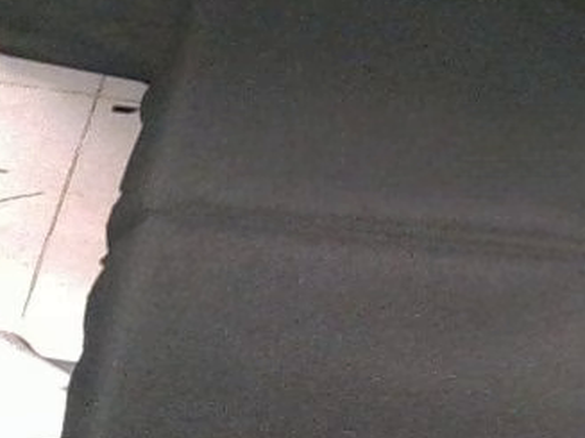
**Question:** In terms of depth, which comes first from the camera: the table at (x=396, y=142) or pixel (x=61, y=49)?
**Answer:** table at (x=396, y=142)

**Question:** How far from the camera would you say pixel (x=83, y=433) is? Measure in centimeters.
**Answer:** 22.1

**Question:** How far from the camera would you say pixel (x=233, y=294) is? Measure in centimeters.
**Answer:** 25.0

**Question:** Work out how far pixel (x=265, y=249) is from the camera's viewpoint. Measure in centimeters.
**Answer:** 26.0

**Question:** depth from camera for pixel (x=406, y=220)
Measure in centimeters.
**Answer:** 27.0

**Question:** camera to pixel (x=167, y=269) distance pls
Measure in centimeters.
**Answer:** 25.4

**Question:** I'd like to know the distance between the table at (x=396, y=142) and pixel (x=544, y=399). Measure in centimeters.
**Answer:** 11.8

